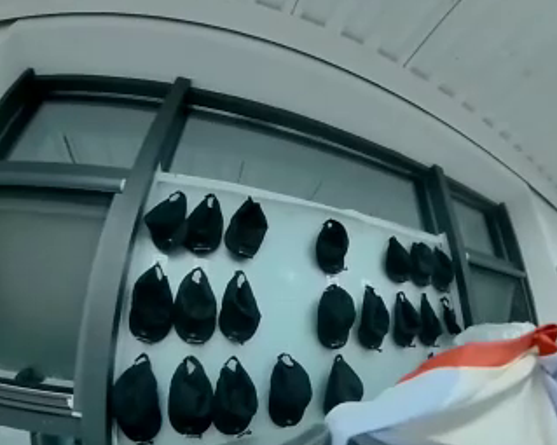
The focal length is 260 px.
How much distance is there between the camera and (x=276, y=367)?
820 millimetres

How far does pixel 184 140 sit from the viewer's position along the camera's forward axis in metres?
1.399

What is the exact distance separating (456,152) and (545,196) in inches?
53.68

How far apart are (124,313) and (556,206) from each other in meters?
3.628

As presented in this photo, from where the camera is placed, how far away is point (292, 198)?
4.254 feet

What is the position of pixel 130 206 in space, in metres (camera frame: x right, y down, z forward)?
(-0.531, -0.073, 0.934)

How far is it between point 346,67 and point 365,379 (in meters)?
1.574

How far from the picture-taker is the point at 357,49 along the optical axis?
4.543ft

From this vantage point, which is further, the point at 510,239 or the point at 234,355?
the point at 510,239

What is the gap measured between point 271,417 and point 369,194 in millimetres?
1333

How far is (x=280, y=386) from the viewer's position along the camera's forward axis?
2.492 ft

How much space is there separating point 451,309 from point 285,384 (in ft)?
3.390

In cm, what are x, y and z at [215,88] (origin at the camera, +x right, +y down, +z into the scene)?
(-34.8, -73.4, 144.2)

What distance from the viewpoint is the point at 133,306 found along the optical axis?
2.648 feet

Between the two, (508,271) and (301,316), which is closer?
(301,316)

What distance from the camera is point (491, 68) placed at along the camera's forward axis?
1.335 m

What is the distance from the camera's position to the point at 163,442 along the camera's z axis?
64.3 cm

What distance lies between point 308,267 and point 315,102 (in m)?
0.955

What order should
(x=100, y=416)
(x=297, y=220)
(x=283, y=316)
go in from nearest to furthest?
(x=100, y=416), (x=283, y=316), (x=297, y=220)

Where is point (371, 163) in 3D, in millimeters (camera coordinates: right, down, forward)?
(602, -415, 1725)

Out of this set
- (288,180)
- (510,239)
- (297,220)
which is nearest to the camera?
(297,220)

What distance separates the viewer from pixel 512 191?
181.6 cm

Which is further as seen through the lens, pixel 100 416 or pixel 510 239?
pixel 510 239
